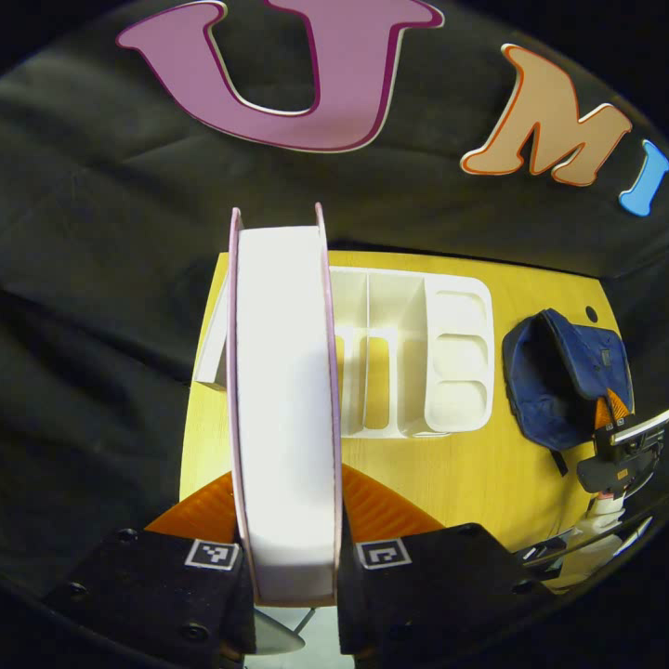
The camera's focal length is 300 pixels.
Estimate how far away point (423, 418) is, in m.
0.356
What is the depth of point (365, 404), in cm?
47.7
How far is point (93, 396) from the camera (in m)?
0.559
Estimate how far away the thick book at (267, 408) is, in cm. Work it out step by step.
Physical size ~ 4.0 cm
Edge pixels: (228, 411), (339, 404)
Apparent size = sqrt((339 - 228)**2 + (411 - 404)**2) = 111 px
Distance from the camera = focal length * physical size / apparent size = 300 * 4.0 / 111 = 10.8 cm
